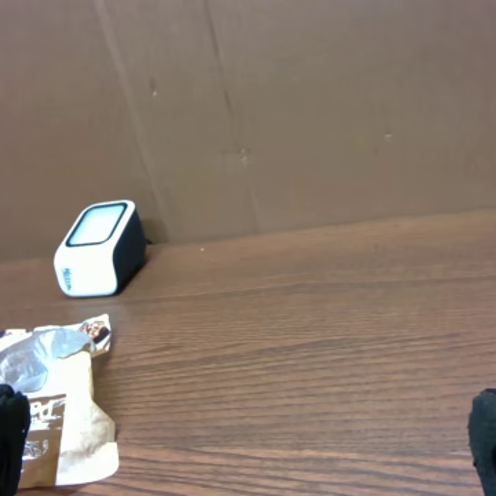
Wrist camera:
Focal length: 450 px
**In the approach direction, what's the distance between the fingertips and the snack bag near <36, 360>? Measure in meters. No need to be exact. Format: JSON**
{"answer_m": 0.24}

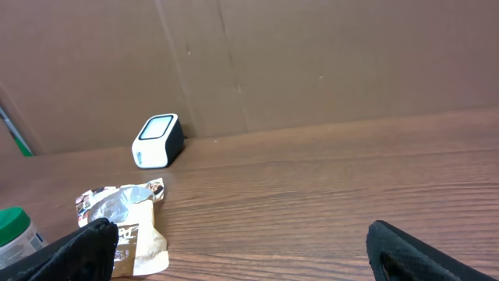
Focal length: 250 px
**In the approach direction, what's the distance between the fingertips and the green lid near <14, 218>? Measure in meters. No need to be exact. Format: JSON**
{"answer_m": 0.19}

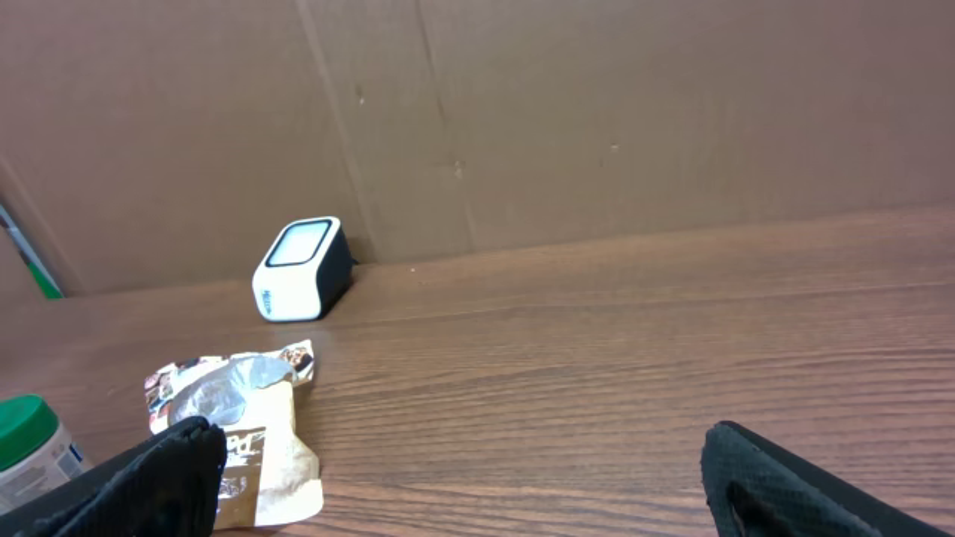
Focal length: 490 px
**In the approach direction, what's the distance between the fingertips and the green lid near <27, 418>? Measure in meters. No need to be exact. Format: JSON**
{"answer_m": 0.19}

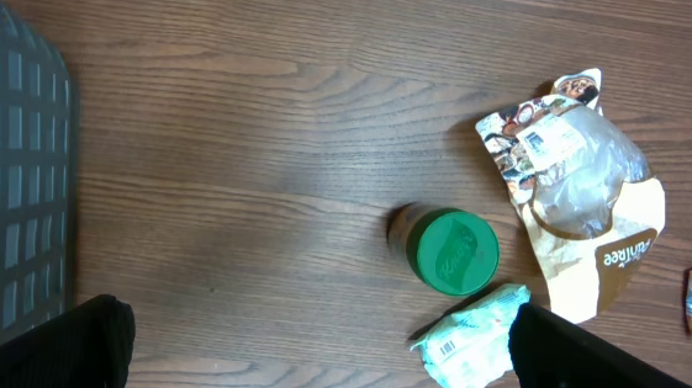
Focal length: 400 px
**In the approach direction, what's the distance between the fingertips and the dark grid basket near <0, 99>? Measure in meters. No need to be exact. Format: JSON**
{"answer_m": 0.15}

